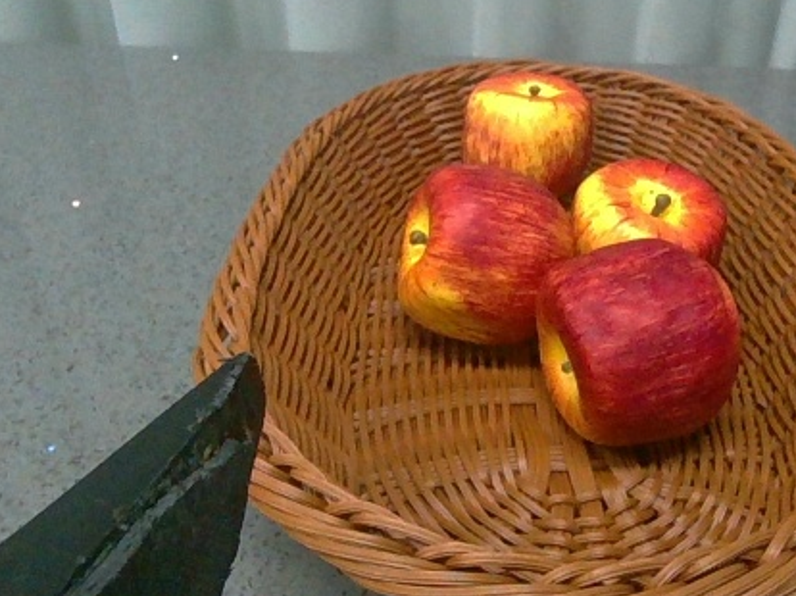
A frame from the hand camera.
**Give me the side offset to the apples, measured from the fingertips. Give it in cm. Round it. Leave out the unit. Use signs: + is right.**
+3

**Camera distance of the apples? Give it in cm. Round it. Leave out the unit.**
23

